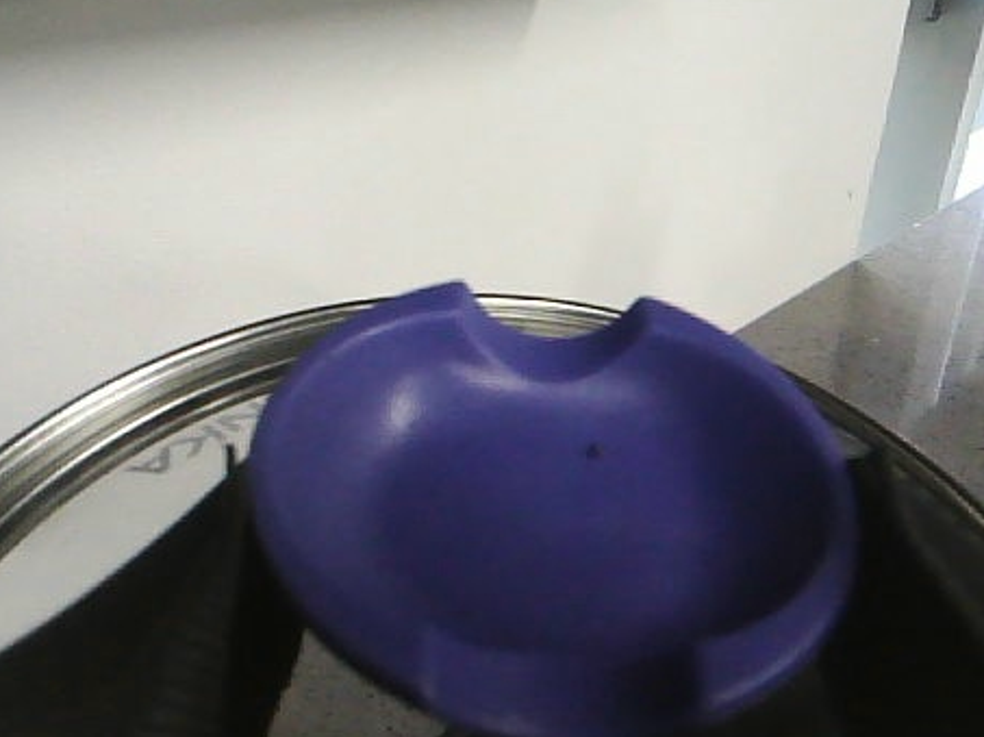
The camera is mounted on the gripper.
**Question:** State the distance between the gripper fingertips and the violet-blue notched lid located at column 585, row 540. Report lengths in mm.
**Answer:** approximately 7 mm

